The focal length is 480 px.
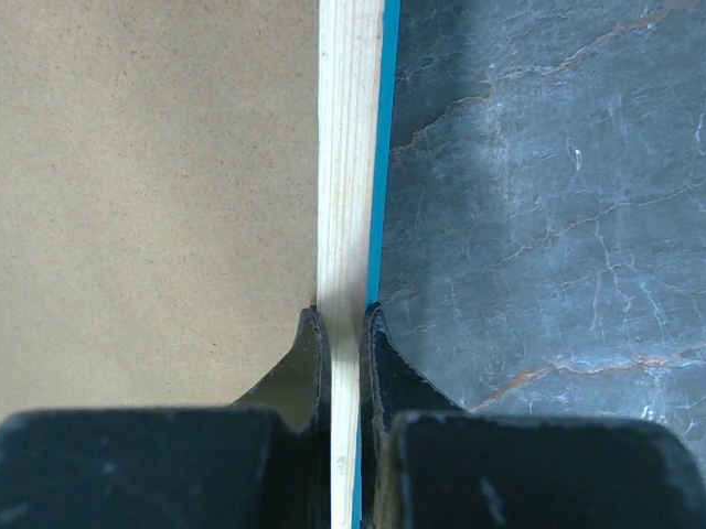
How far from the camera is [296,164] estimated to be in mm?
167

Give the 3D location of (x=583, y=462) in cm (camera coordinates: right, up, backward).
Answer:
(1.5, -1.3, -3.2)

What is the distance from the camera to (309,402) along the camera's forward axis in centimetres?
8.0

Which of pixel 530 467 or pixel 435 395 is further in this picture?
pixel 435 395

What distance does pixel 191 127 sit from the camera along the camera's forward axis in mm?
169

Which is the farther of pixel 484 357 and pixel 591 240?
pixel 484 357

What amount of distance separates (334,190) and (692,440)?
199mm

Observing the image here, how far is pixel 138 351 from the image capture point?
0.724 feet

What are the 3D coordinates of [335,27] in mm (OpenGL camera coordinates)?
(-4, 61, -122)

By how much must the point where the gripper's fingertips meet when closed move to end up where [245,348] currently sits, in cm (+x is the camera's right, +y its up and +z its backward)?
(-4.5, -1.9, -5.8)

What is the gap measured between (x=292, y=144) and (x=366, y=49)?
1.99 inches

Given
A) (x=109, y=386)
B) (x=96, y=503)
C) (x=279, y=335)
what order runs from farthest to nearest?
(x=109, y=386), (x=279, y=335), (x=96, y=503)

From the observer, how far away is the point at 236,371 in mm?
214

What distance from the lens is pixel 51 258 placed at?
0.207m

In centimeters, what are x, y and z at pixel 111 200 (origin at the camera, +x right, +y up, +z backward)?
(-9.5, 2.5, -18.8)

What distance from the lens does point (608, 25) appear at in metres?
0.143

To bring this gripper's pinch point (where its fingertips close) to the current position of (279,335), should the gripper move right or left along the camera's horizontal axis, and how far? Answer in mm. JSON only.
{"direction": "left", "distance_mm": 30}

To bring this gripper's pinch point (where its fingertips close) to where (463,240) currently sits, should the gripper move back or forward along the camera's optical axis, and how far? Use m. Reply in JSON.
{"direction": "forward", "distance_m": 0.033}

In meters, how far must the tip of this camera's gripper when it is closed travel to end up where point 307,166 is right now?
0.056

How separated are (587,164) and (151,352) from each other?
0.197 meters

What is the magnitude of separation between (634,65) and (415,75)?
0.068 metres

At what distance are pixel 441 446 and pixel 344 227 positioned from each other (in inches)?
4.32

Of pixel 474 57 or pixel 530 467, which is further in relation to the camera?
pixel 474 57

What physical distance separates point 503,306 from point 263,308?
0.322 ft

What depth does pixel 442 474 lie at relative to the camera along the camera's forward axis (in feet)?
0.103

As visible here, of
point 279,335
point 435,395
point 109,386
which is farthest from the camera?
point 109,386

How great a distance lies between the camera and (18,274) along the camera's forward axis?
21.4cm
